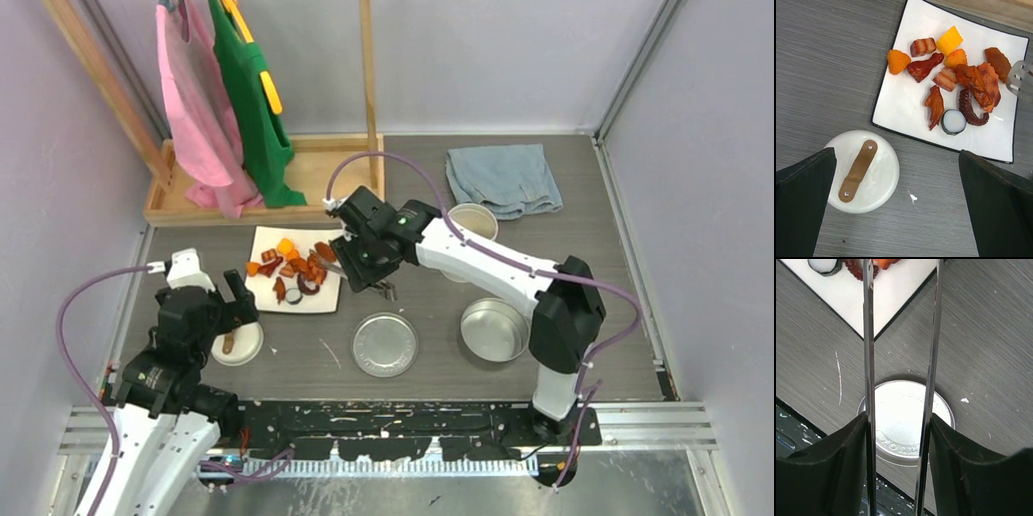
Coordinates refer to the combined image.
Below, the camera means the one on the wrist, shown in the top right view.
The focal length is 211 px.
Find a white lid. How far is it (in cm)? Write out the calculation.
Location: (883, 176)
Opposite edges: (859, 130), (865, 212)
Apparent span = √((865 - 859)² + (212 - 130)²) = 82 px
Physical span ≈ 10.3 cm
Distance from the camera = focal length × physical span / apparent span = 211 × 10.3 / 82 = 26.5 cm
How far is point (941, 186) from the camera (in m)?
0.303
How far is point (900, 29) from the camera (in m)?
0.311
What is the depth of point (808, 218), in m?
0.105
